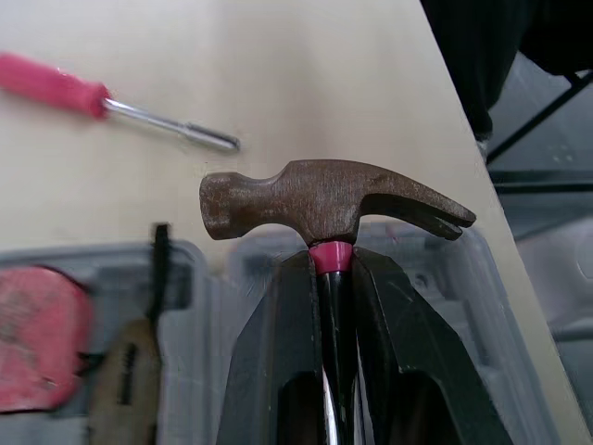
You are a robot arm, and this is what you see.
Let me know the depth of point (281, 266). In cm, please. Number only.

9.1

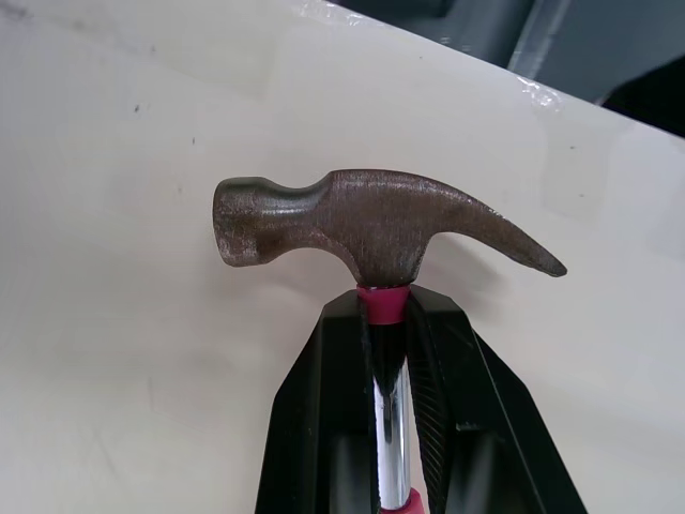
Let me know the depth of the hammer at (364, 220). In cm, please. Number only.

8.9

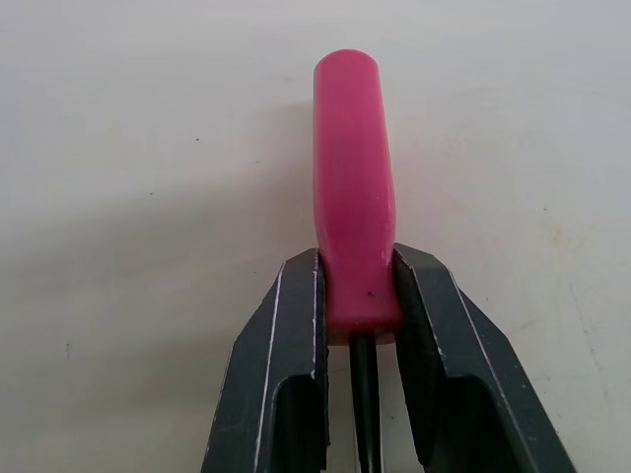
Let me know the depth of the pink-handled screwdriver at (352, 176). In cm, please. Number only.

9.5

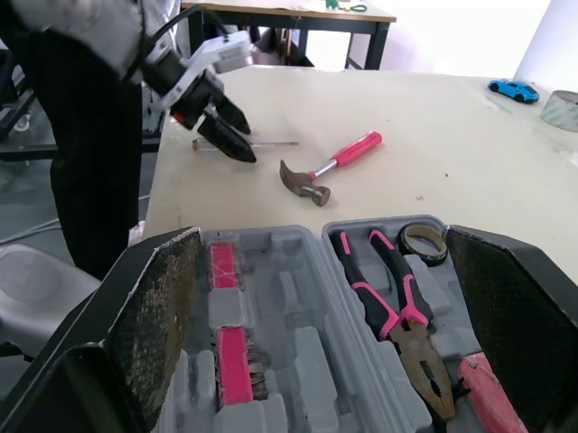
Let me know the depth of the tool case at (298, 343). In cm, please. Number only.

22.2

